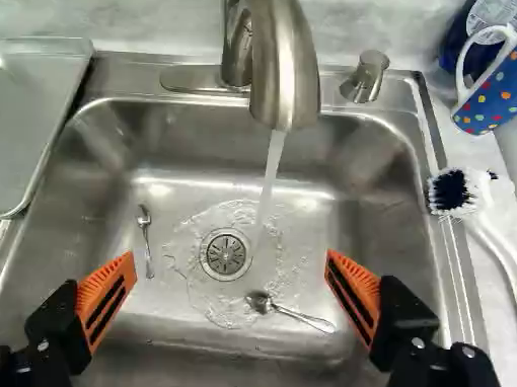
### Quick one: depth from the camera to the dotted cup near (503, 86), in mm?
294 mm

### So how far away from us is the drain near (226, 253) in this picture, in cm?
51.7 cm

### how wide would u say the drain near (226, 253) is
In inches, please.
4.0 in

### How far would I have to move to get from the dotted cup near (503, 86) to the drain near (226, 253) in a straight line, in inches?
19.3 in

